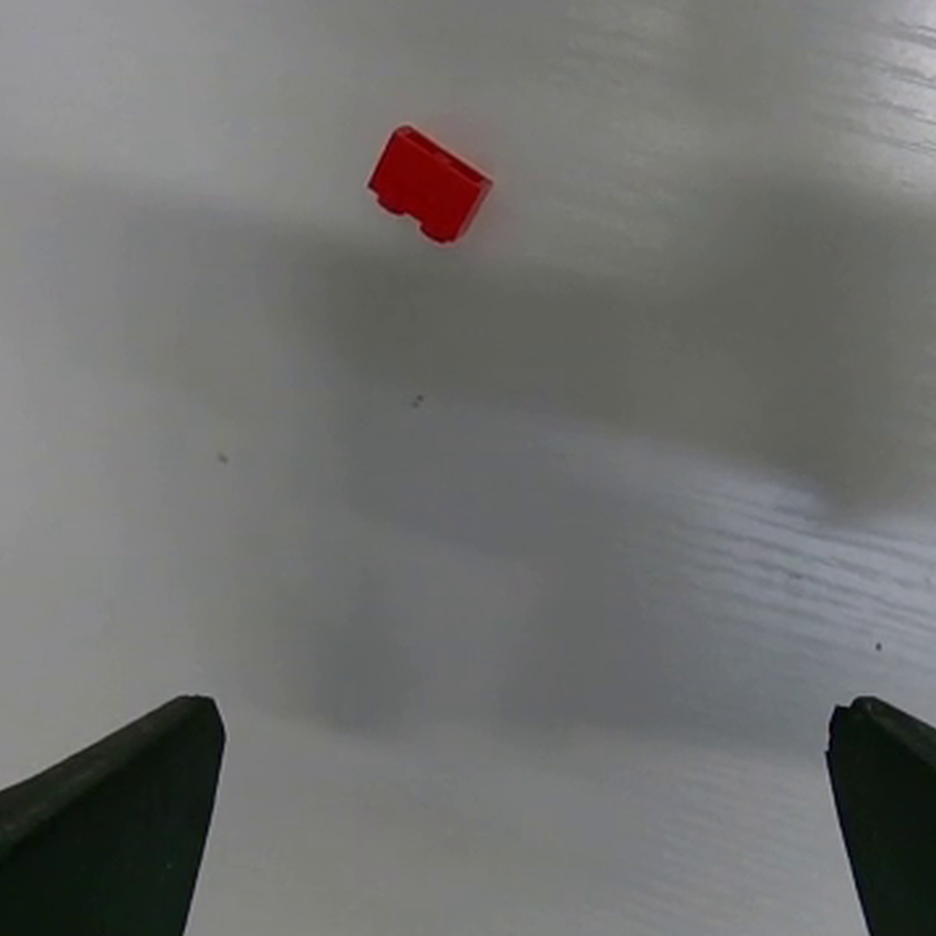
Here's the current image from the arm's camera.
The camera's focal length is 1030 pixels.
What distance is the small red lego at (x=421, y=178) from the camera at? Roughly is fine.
0.16 meters.
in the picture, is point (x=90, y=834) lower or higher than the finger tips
Point (x=90, y=834) is lower in the picture.
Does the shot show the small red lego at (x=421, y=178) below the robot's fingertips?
No.
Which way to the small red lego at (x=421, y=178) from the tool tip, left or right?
Left, I think.
